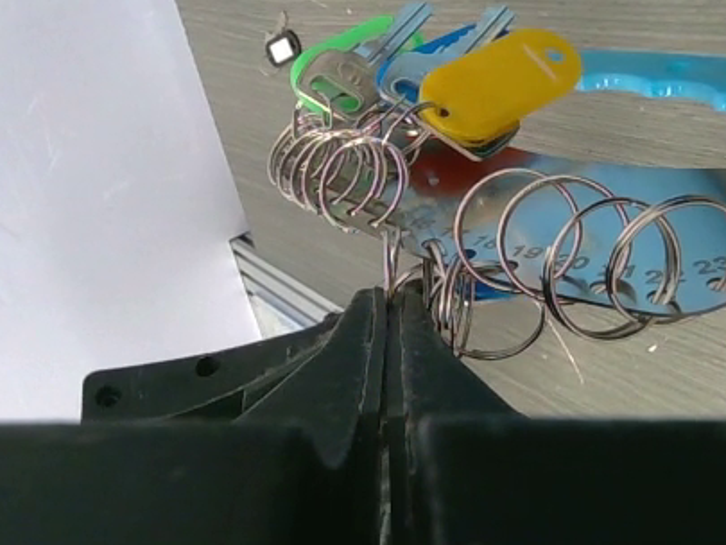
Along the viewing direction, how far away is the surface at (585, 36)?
It's 31 centimetres away.
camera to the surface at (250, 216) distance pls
77 centimetres or so.
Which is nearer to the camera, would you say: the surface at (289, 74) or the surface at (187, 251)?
The surface at (289, 74), I think.
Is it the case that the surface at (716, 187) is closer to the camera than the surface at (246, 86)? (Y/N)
Y.
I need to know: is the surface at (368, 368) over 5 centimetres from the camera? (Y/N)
Y.
